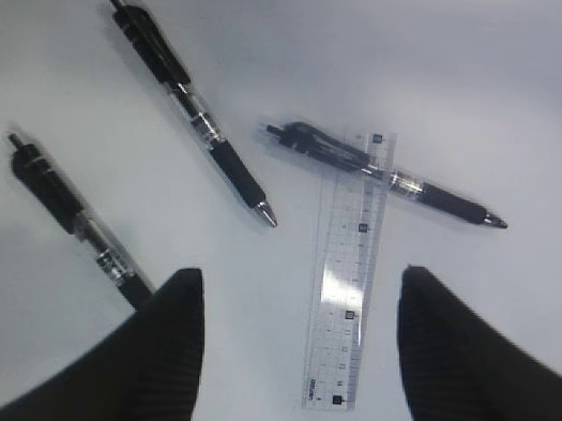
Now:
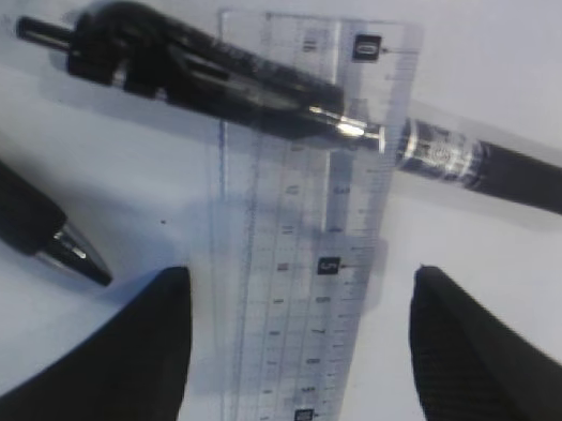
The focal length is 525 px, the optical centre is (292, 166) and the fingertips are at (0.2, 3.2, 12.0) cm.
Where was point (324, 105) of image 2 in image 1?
[362, 159]
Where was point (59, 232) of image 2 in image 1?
[262, 202]
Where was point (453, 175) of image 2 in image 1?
[411, 192]
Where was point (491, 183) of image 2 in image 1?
[427, 199]
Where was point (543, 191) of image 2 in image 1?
[450, 205]
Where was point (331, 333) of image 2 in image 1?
[363, 265]
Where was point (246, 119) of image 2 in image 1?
[334, 163]
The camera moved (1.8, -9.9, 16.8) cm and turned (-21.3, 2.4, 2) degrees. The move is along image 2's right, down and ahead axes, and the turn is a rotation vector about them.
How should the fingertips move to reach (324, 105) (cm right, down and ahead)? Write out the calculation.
In image 1: (362, 159)
Lens distortion: small
Without the rotation = (362, 159) rotated by (21.3, -2.4, -2) degrees = (340, -49)
Shift in y = -49 − 105 = -154 px
Pixels from centre = -49 − 166 = -215 px
Depth = (focal length × move down − pixels from centre × move ahead) / shift = (525 × (-9.9) − (-215) × 16.8) / (-154) = (-5197.5 − (-3612)) / (-154) = -1585.5 / (-154) = 10.3 cm
Right of the camera = (x − centre x) × depth / focal length = (324 − 292) × 10.3 / 525 = 0.6 cm
Down from the camera = (y − centre y) × depth / focal length = (105 − 166) × 10.3 / 525 = -1.2 cm
From the fingertips = (right, down, depth) − fingertips = (0.6, -1.2, 10.3) − (0.2, 3.2, 12.0) = (0.4, -4.4, -1.7) cm
Is that point where the fingertips would close? no
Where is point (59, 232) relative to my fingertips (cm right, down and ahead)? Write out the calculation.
In image 1: (262, 202)
Lens distortion: small
Without the rotation = (262, 202) rotated by (21.3, -2.4, -2) degrees = (236, 3)
Shift in y = 3 − 232 = -229 px
Pixels from centre = 3 − 166 = -163 px
Depth = (focal length × move down − pixels from centre × move ahead) / shift = (525 × (-9.9) − (-163) × 16.8) / (-229) = (-5197.5 − (-2738.4)) / (-229) = -2459.1 / (-229) = 10.7 cm
Right of the camera = (x − centre x) × depth / focal length = (59 − 292) × 10.7 / 525 = -4.7 cm
Down from the camera = (y − centre y) × depth / focal length = (232 − 166) × 10.7 / 525 = 1.3 cm
From the fingertips = (right, down, depth) − fingertips = (-4.7, 1.3, 10.7) − (0.2, 3.2, 12.0) = (-4.9, -1.9, -1.3) cm
Is that point where the fingertips would close? no
